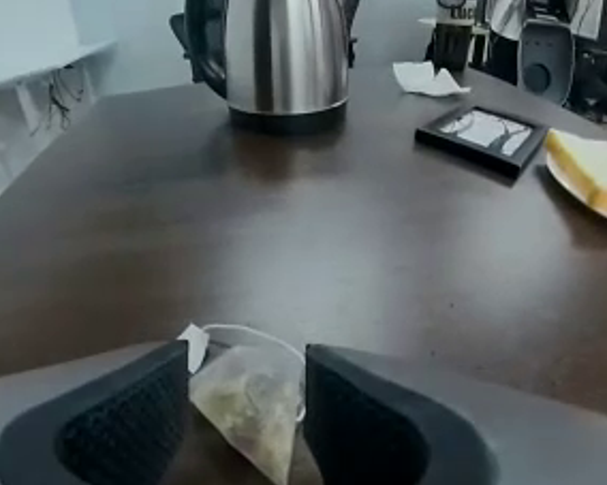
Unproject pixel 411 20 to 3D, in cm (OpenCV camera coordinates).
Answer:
(105.9, -196.6, 251.8)

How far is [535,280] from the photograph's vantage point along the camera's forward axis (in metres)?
0.196

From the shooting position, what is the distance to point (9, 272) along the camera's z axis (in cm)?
18.6

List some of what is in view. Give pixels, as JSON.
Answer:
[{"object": "small pyramid tea bag", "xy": [248, 407]}]

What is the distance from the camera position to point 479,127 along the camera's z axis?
1.140 ft

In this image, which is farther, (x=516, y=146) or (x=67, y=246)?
(x=516, y=146)

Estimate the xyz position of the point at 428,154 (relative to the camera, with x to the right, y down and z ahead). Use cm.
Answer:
(12.9, -8.5, 31.7)

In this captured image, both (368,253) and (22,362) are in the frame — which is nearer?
(22,362)

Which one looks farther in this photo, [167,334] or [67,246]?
[67,246]

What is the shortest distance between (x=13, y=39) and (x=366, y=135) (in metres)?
2.392

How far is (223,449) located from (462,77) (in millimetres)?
684

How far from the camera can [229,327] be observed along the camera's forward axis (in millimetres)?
173

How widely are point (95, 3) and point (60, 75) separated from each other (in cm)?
67.0

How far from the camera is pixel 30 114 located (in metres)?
1.237

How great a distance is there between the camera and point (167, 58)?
86.10 inches

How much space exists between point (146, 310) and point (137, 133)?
0.300 meters

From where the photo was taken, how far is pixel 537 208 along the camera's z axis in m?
0.250

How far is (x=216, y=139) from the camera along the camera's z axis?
1.155ft
